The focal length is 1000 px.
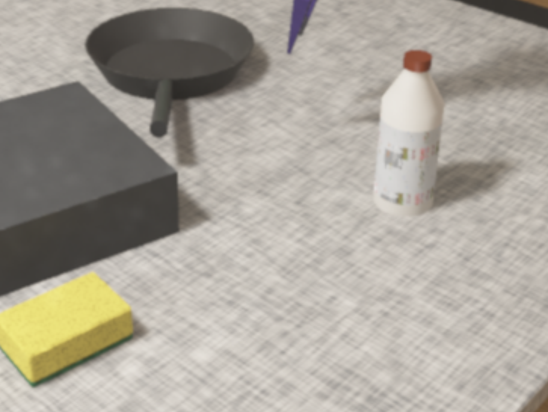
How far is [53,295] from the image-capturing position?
3.099ft

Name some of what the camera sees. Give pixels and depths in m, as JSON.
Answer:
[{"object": "pan", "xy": [169, 55], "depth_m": 1.453}, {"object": "sponge", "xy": [64, 328], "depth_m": 0.907}, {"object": "box", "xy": [35, 187], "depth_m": 1.019}, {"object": "bottle", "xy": [409, 139], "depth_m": 1.079}]

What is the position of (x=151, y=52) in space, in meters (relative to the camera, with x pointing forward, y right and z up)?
(1.460, -0.180, 0.227)

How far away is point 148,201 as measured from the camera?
1049 millimetres

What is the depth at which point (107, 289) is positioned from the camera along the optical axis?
3.131 feet

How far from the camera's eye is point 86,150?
1.082 m

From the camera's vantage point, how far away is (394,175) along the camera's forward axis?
111.0cm

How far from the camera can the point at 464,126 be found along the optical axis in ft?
4.295

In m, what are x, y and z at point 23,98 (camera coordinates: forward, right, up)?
(1.174, -0.298, 0.127)

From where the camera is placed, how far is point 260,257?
106.6cm

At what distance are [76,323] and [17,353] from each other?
0.188 feet

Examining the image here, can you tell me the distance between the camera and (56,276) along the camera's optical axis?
102.8cm

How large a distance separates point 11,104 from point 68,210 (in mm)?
232
